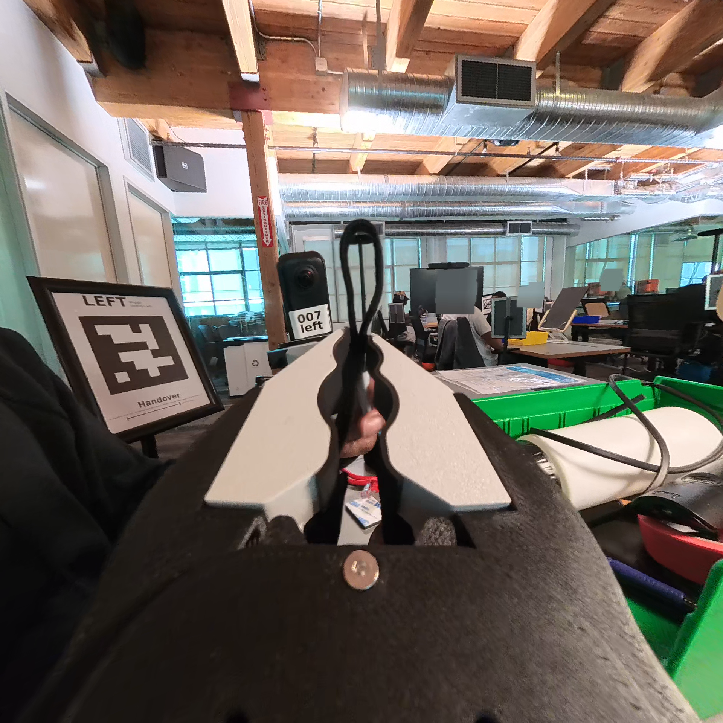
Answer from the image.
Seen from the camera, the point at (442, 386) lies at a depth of 10 cm.
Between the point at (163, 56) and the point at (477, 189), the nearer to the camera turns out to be the point at (163, 56).
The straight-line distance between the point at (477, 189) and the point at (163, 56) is 401 cm.
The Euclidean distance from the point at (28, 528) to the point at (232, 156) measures 475 cm.
